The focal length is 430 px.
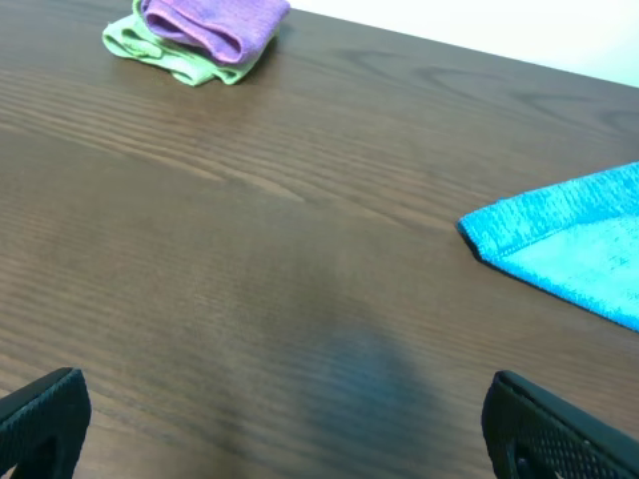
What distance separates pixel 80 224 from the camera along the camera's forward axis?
0.262 m

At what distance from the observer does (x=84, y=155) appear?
0.994 ft

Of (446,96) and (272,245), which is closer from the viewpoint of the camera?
(272,245)

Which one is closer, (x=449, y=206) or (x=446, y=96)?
(x=449, y=206)

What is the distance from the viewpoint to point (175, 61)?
14.94 inches

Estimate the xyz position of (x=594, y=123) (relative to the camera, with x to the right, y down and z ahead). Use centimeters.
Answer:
(29.2, -12.5, 48.5)

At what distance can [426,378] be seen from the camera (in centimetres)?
24.3

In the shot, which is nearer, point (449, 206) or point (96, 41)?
point (449, 206)

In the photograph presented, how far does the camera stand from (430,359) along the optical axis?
25.1 cm

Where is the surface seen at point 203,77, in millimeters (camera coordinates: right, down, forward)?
(-107, -148, 386)

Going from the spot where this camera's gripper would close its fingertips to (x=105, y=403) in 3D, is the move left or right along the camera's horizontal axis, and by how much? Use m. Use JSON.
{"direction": "left", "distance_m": 0.093}

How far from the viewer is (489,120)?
1.467 feet

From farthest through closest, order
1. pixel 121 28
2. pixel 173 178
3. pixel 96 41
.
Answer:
1. pixel 96 41
2. pixel 121 28
3. pixel 173 178

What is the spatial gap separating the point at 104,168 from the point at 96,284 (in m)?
0.101

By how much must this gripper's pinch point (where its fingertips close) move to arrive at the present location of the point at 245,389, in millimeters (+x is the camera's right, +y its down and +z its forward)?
(-29, 42, 122)

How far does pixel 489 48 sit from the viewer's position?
571 millimetres

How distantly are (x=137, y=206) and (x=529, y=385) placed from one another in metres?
0.258

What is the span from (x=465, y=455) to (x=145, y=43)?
0.397 meters

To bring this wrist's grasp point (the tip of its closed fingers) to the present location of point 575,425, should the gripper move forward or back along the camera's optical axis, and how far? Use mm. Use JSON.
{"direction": "back", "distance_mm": 23}

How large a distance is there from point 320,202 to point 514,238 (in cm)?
14.0

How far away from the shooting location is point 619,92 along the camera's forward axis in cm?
55.2

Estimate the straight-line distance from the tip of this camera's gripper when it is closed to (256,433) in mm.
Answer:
126

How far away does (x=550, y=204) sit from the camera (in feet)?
1.139

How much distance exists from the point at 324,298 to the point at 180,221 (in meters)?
0.108

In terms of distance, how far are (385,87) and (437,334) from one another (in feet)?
0.938

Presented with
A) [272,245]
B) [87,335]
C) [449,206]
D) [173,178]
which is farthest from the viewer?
[449,206]

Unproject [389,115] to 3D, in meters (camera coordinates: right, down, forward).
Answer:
(0.065, -0.118, 0.418)
